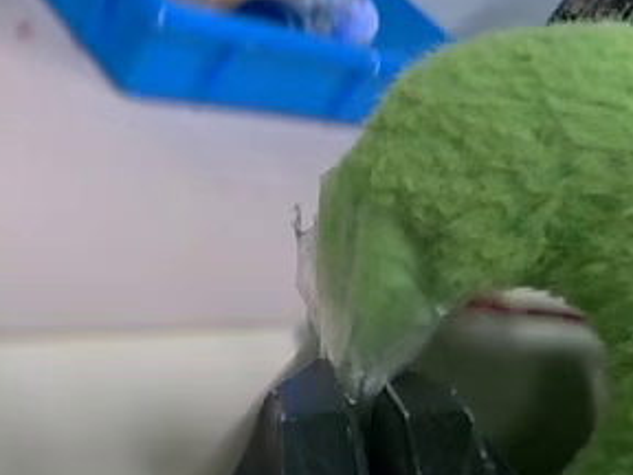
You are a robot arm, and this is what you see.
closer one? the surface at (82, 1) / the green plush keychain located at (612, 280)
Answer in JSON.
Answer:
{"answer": "green plush keychain located at (612, 280)"}
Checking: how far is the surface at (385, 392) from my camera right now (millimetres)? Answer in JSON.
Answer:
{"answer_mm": 86}
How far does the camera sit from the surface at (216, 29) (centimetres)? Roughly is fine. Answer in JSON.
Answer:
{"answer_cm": 47}
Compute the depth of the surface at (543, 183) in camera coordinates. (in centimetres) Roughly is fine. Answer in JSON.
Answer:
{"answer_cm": 9}
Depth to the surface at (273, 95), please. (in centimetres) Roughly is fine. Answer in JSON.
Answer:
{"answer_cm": 54}
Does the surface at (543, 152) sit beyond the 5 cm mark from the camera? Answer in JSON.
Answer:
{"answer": true}
